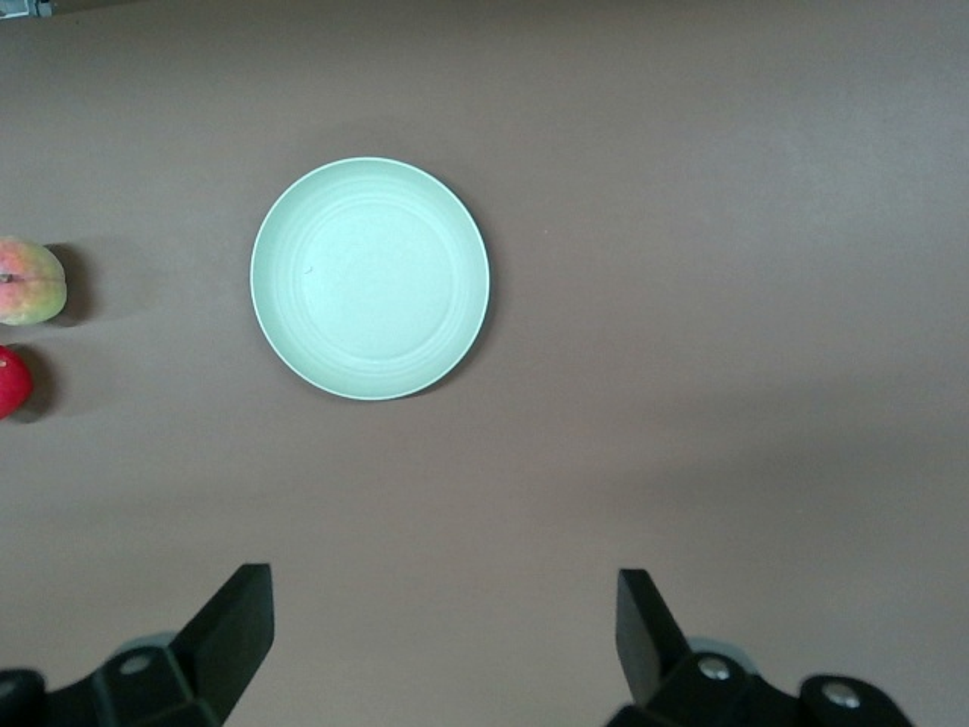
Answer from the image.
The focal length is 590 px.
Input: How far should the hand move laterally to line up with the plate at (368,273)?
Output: 102 millimetres to the left
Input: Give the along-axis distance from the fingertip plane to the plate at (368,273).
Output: About 423 millimetres
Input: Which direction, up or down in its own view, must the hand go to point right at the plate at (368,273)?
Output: Up
